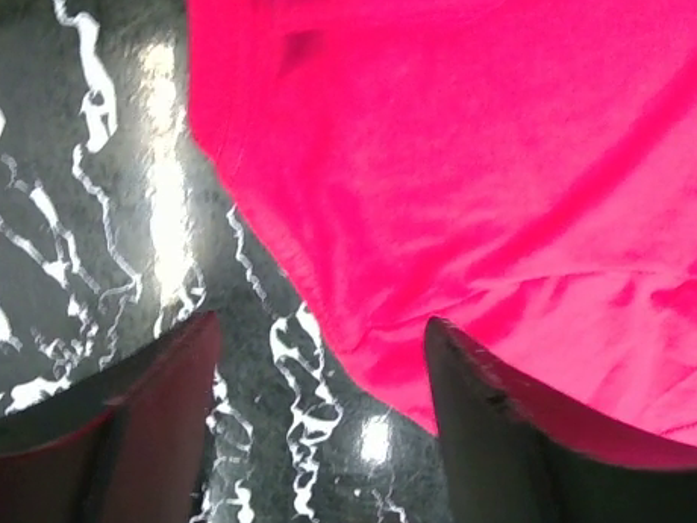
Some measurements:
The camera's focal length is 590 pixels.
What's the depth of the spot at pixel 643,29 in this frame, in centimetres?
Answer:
I'd estimate 23.4 cm.
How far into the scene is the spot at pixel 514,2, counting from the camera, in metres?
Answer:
It's roughly 0.224 m from the lens.
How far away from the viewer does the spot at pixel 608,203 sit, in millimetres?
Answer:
It's roughly 263 mm from the lens.
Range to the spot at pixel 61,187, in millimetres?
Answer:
244 mm from the camera.
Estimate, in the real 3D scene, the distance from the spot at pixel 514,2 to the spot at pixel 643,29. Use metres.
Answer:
Approximately 0.054 m.
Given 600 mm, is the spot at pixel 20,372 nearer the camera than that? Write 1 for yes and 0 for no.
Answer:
1
